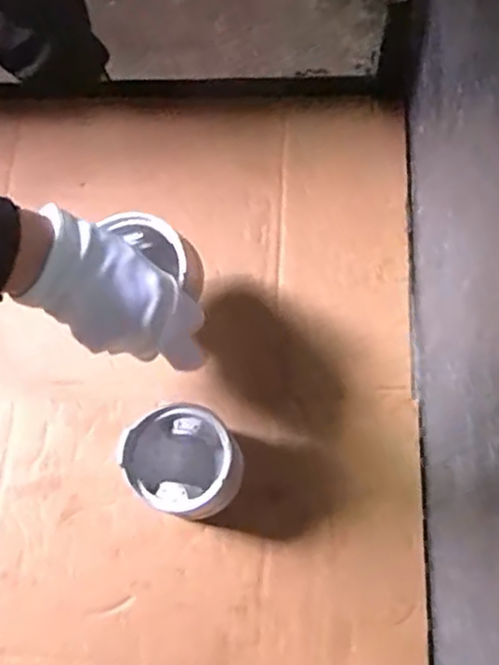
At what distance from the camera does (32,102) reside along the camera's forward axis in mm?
770

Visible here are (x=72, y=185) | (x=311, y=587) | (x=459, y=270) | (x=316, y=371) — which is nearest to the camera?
(x=459, y=270)

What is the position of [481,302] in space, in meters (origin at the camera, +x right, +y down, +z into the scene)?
(0.156, -0.020, 0.456)

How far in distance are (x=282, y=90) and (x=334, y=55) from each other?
1.008 ft

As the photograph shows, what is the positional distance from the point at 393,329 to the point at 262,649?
0.30 meters

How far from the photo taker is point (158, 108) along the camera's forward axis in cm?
77.2

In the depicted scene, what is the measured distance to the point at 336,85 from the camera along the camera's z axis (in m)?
0.73

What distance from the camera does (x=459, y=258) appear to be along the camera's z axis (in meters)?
0.51

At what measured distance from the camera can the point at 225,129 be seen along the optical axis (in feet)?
2.45

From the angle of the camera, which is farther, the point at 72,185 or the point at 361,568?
the point at 72,185

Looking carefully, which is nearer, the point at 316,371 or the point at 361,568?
the point at 361,568

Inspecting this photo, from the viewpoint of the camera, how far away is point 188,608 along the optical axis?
0.59 m

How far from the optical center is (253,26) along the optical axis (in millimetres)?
1027

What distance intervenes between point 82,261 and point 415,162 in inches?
13.81

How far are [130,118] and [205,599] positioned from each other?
1.634 feet

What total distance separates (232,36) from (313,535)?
2.465ft

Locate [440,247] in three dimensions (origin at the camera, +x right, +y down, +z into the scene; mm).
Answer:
(158, -70, 565)

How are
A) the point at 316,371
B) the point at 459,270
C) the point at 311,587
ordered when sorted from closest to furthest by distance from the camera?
the point at 459,270 → the point at 311,587 → the point at 316,371

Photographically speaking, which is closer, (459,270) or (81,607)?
(459,270)

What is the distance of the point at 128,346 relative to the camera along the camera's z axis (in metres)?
0.52

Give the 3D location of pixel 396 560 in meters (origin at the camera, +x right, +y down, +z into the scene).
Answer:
(0.124, 0.192, 0.575)

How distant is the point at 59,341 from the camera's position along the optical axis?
667 millimetres

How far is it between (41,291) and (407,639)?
1.308 feet
